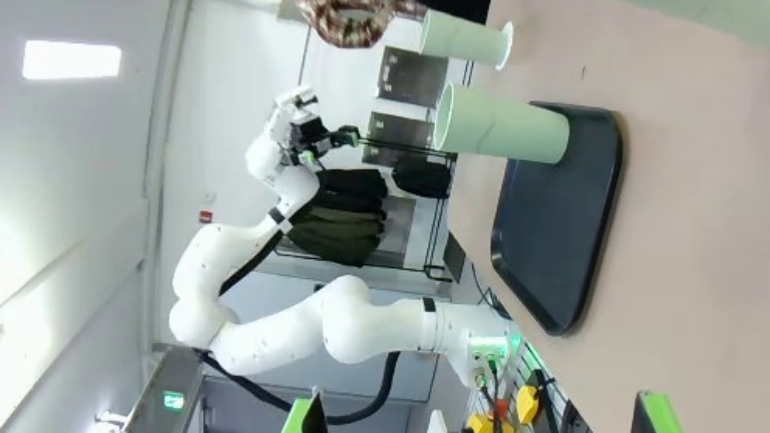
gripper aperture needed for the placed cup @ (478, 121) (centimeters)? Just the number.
7.1
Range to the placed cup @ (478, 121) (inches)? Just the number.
25.6
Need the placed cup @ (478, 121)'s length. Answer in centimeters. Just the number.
17.1
